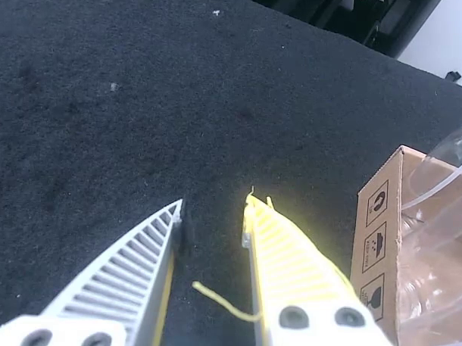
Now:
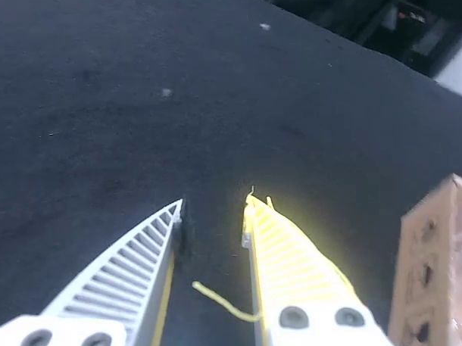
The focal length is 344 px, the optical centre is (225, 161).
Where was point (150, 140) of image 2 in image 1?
[105, 135]
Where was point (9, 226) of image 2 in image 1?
out of view
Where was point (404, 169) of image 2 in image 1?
[359, 145]
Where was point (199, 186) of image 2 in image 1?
[158, 177]
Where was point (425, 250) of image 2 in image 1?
[377, 220]
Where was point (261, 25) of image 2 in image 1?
[215, 12]
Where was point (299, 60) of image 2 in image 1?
[255, 45]
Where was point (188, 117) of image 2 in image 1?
[144, 110]
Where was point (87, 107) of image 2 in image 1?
[37, 106]
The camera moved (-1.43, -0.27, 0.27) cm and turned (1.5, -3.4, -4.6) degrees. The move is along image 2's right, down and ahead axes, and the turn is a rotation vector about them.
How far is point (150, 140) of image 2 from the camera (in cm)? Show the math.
Match in image 1: (105, 135)
Lens distortion: small
Without the rotation = (105, 135) rotated by (-1.5, 3.4, 4.6) degrees = (130, 136)
Shift in x = 130 - 150 = -20 px
Pixels from centre = 130 - 225 = -95 px
Depth = (focal length * move right - pixels from centre * move ahead) / shift = (344 * (-1.43) - (-95) * 0.27) / (-20) = (-491.92 - (-25.65)) / (-20) = -466.27 / (-20) = 23.3 cm
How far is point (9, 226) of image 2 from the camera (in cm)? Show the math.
Match in image 1: out of view, so can't triangulate
Estimated depth ≈ 17.8 cm
